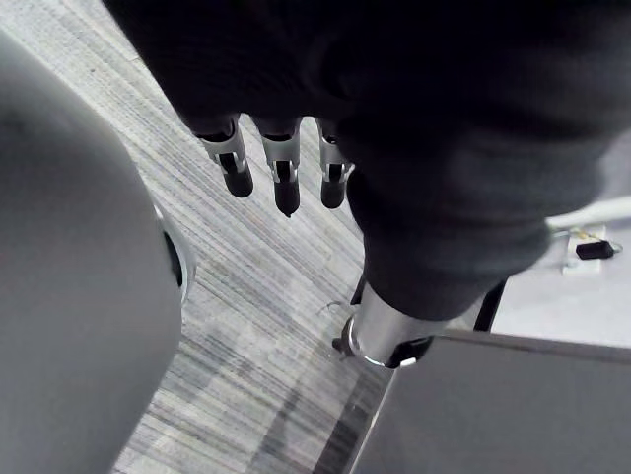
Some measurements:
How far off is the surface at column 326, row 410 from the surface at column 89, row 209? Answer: Roughly 639 mm in a straight line.
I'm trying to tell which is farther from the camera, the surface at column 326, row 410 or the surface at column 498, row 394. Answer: Probably the surface at column 326, row 410.
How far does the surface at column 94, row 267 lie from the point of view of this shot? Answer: Estimated at 148 mm.
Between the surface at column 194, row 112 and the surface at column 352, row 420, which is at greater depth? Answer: That would be the surface at column 352, row 420.
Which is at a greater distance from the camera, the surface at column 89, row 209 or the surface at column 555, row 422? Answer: The surface at column 555, row 422.
